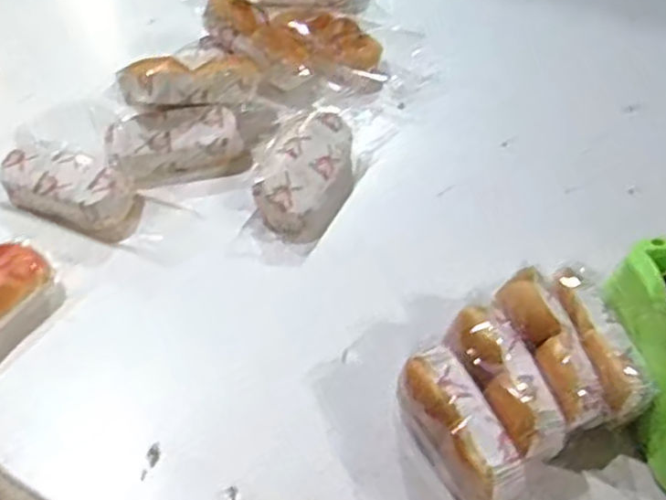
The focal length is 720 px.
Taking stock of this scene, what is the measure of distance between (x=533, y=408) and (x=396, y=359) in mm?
135

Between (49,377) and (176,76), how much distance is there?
33.0 centimetres

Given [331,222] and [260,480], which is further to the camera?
[331,222]

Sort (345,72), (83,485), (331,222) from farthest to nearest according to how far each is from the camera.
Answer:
1. (345,72)
2. (331,222)
3. (83,485)

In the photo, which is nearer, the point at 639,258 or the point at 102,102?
the point at 639,258

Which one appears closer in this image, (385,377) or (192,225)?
(385,377)

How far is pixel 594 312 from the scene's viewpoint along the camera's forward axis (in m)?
0.604

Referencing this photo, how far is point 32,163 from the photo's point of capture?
2.447ft

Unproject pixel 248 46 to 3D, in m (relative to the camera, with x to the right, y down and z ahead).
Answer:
(-0.097, -0.236, 0.842)

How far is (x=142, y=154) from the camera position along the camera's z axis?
0.763 metres

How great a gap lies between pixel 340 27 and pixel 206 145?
0.243 metres

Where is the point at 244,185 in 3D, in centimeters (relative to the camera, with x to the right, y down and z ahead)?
(-9.1, -6.7, 74.7)

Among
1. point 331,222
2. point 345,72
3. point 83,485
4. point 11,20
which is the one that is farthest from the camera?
point 11,20

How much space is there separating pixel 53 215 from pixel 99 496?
0.996 feet

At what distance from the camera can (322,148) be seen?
29.71 inches

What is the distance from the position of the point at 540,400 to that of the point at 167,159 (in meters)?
0.455

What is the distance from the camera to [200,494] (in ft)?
1.863

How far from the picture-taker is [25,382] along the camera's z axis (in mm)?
656

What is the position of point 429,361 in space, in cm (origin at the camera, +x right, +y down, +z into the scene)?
(7.7, 8.8, 56.6)

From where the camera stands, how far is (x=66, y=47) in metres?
0.951

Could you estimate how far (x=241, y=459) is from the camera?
587 mm

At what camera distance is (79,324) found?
693 mm

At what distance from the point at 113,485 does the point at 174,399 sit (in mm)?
91
